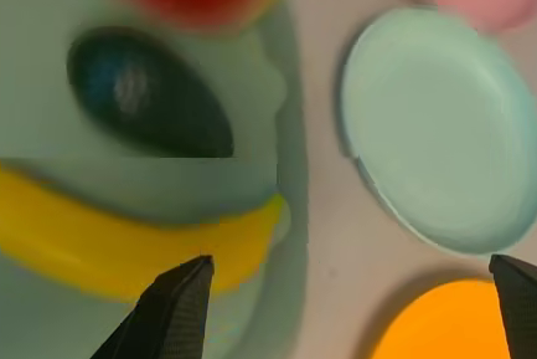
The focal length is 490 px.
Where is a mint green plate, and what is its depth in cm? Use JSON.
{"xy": [444, 131], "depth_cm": 35.7}
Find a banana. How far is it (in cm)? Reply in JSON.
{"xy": [99, 252], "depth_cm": 22.9}
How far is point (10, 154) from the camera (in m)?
0.24
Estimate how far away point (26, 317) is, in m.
0.23
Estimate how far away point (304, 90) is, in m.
0.31
